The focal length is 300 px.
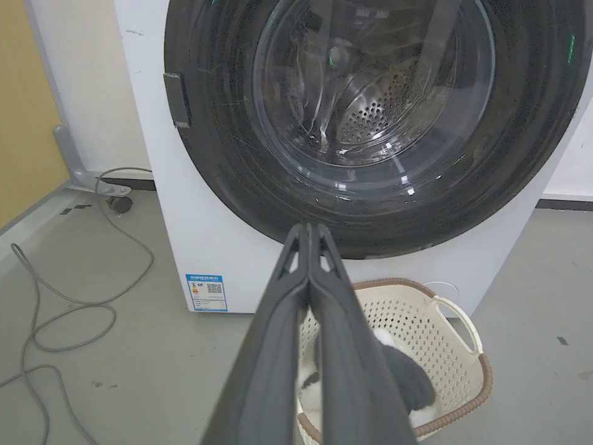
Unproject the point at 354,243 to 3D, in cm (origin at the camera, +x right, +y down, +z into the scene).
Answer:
(9.2, 3.3, 47.6)

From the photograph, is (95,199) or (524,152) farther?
(95,199)

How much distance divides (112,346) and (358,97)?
659 millimetres

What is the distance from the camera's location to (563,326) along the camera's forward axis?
0.657 meters

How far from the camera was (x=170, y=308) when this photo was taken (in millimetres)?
703

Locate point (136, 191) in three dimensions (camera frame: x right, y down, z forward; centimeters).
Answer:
(-56.5, -11.0, 110.4)

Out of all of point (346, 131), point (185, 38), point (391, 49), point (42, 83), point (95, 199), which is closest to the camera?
point (185, 38)

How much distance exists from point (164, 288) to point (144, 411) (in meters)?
0.279

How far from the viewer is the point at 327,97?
431 millimetres

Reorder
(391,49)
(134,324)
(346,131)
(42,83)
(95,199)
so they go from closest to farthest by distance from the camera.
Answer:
1. (391,49)
2. (346,131)
3. (134,324)
4. (42,83)
5. (95,199)

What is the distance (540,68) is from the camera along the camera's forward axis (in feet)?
1.046

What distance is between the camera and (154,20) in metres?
0.341

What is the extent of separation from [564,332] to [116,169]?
1.356 meters

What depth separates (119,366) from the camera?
1.952ft

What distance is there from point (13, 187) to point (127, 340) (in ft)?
1.797

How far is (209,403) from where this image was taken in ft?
1.770

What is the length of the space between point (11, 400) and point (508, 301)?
1.049m

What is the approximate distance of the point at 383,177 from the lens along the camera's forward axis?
1.586 ft

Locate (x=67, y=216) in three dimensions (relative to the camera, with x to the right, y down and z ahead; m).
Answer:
(-0.724, -0.019, 0.989)

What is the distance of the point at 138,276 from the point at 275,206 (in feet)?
1.686

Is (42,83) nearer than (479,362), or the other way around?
(479,362)

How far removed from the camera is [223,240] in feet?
1.740
